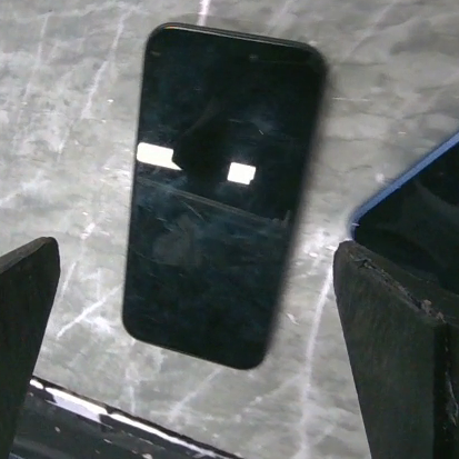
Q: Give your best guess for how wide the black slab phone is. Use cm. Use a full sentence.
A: The true width of the black slab phone is 7 centimeters.
